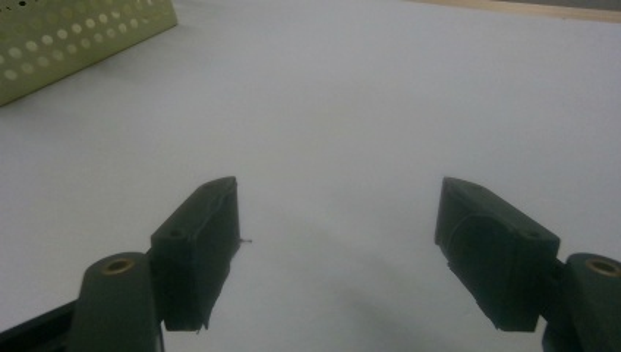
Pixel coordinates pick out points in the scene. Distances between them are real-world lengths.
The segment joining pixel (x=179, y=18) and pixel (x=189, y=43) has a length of 97 millimeters.
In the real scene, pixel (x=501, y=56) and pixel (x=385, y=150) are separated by 160 millimeters, point to point.
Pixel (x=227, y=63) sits 321 millimeters from the camera.
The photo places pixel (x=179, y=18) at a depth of 432 millimeters.
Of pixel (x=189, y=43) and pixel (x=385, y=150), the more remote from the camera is pixel (x=189, y=43).
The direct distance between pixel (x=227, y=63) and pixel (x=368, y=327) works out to 279 millimeters.
